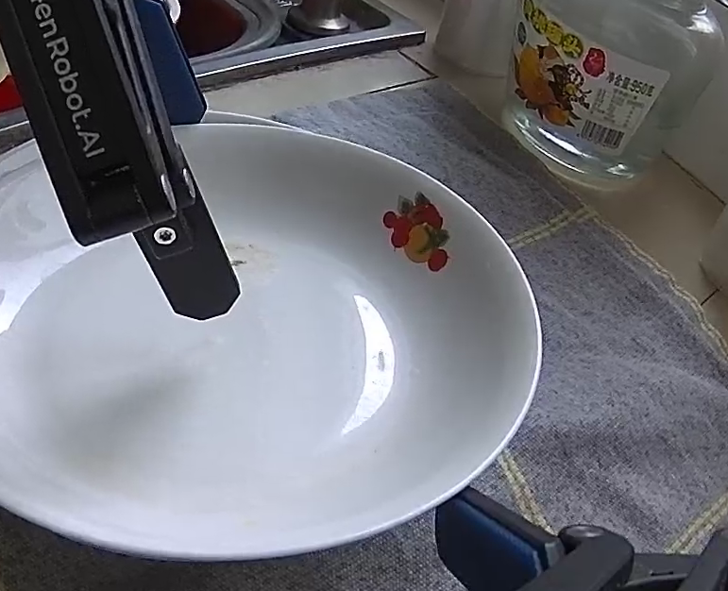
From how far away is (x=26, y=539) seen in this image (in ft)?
0.57

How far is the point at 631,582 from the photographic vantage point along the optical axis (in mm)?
87

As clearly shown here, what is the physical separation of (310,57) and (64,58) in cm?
30.1

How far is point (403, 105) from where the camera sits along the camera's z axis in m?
0.38

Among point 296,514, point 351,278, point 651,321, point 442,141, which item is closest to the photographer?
point 296,514

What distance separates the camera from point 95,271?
0.577ft

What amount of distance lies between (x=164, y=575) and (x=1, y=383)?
72 millimetres

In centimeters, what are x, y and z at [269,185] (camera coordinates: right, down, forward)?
(-2.8, -3.3, 20.9)

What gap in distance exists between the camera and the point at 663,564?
91 millimetres

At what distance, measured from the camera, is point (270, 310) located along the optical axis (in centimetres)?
18.4

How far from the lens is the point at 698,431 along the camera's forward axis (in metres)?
0.26

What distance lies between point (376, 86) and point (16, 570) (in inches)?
12.49

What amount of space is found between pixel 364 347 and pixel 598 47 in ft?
0.73

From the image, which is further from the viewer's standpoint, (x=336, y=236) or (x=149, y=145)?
(x=336, y=236)

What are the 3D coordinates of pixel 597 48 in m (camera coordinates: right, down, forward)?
(0.117, -0.117, 0.314)

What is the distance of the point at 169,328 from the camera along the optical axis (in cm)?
17.2

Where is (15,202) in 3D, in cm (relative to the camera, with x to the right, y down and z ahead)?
(-9.1, -2.6, 16.9)

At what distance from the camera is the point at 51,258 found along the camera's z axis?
173mm

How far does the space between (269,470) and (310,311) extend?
0.05 metres

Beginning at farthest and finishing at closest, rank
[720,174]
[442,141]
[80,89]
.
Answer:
[720,174]
[442,141]
[80,89]

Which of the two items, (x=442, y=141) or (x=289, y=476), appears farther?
(x=442, y=141)

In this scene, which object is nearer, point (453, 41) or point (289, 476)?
point (289, 476)

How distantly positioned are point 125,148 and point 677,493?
22.8cm
